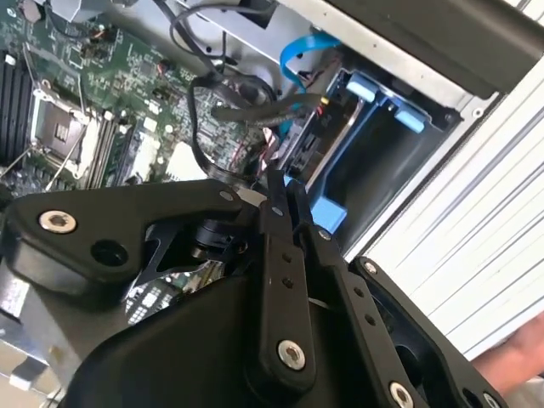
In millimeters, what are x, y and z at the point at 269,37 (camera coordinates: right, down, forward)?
(-1, -115, 234)

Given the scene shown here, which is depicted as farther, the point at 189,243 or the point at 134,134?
the point at 134,134

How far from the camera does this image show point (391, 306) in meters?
0.105

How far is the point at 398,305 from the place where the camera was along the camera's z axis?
10.4cm

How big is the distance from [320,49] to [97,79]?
25.9 cm

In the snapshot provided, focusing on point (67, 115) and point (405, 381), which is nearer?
point (405, 381)

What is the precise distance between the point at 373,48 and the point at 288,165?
8.4cm

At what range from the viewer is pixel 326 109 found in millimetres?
194

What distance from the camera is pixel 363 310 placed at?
0.282 ft

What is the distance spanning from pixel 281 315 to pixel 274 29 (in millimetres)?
214

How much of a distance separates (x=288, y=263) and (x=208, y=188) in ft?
0.127

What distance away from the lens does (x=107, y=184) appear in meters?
0.393

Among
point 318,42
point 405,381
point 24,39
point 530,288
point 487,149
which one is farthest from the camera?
point 530,288

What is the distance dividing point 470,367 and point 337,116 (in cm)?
14.4

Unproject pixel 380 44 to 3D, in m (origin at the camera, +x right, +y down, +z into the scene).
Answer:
(0.053, -0.076, 0.161)

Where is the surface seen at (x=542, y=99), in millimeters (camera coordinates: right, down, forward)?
(241, -91, 295)

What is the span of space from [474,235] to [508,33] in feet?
0.883

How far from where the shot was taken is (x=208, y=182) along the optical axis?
11.4 centimetres

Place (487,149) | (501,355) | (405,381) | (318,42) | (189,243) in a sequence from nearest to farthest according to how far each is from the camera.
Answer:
1. (405,381)
2. (189,243)
3. (318,42)
4. (487,149)
5. (501,355)

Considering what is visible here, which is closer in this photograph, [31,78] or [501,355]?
[31,78]

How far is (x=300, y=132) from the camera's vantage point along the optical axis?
21.2 cm

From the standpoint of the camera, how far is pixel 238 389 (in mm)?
62

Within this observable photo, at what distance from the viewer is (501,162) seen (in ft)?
1.071
